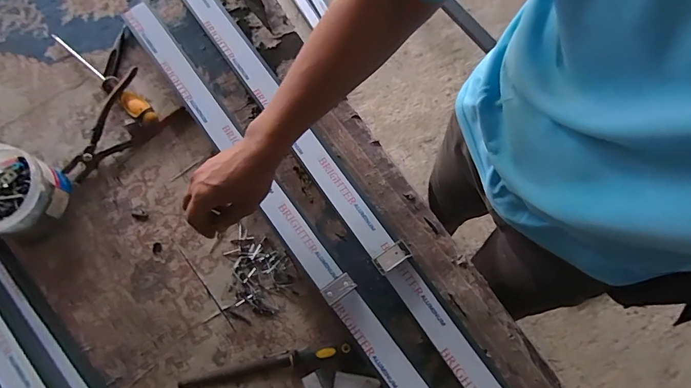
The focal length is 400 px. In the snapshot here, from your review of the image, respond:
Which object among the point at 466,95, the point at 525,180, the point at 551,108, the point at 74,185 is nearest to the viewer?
the point at 551,108

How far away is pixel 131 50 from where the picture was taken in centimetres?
67.7

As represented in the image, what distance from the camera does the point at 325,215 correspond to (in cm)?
59.3

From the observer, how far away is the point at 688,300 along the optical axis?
1.495 feet

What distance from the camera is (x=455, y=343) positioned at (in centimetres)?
51.9

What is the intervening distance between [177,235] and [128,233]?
0.234 ft

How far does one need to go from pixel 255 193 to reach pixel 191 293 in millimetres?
190

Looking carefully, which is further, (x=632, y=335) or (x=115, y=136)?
(x=632, y=335)

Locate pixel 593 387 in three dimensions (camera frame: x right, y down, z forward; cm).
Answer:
(76.3, 59.7, 122.2)

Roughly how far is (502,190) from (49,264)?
2.089 feet

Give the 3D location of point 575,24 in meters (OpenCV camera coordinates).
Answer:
(0.165, -0.122, 0.286)

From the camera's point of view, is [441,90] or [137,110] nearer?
[137,110]

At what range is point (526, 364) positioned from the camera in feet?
1.757

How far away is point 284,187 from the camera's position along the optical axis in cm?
60.4

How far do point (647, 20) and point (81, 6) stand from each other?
828mm

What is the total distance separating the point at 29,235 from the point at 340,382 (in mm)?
492

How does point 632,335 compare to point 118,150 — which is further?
point 632,335

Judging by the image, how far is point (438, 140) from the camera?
1452 mm

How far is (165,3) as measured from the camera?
0.701 metres

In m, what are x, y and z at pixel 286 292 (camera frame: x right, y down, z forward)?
(-0.083, 0.139, 0.558)

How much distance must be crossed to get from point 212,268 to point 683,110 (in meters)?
0.535

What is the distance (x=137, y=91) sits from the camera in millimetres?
648

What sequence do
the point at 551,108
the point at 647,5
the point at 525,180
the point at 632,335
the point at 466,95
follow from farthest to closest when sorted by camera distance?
1. the point at 632,335
2. the point at 466,95
3. the point at 525,180
4. the point at 551,108
5. the point at 647,5
